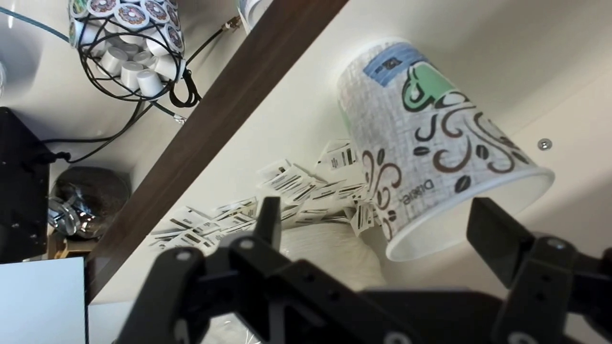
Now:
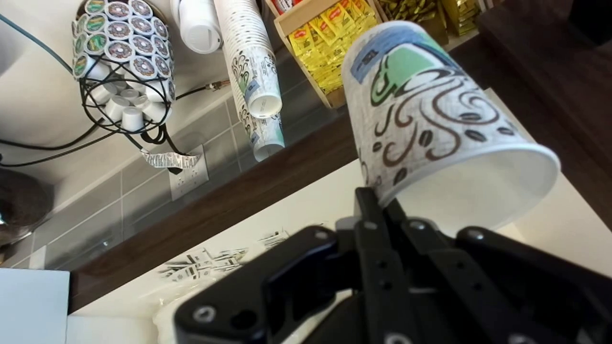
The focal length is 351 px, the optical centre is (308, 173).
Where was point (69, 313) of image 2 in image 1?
[87, 303]
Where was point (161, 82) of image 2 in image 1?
[159, 29]
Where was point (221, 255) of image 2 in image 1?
[221, 212]
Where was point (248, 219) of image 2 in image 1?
[222, 154]
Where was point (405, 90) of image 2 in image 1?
moved
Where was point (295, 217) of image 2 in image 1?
[295, 139]
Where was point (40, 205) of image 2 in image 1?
[120, 193]
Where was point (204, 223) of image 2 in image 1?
[178, 173]
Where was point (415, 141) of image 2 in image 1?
moved
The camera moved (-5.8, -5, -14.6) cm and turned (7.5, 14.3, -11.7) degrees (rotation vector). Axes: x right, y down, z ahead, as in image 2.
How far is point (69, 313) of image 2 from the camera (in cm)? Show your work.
Match in image 1: (87, 303)
Lens distortion: small
With the camera's turn undone = (87, 303) rotated by (-7.5, -14.3, 11.7) degrees = (-119, 324)
Shift in x = -119 - 69 = -188 px
Pixels from centre = -119 - 308 = -427 px
Depth = (focal length * move right - pixels from centre * move ahead) / shift = (351 * (-5.8) - (-427) * (-14.6)) / (-188) = (-2035.8 - 6234.2) / (-188) = -8270 / (-188) = 44.0 cm
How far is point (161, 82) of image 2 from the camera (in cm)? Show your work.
Match in image 1: (159, 29)
Lens distortion: small
With the camera's turn undone = (159, 29) rotated by (-7.5, -14.3, 11.7) degrees = (86, 26)
Shift in x = 86 - 161 = -75 px
Pixels from centre = 86 - 308 = -222 px
Depth = (focal length * move right - pixels from centre * move ahead) / shift = (351 * (-5.8) - (-222) * (-14.6)) / (-75) = (-2035.8 - 3241.2) / (-75) = -5277 / (-75) = 70.4 cm
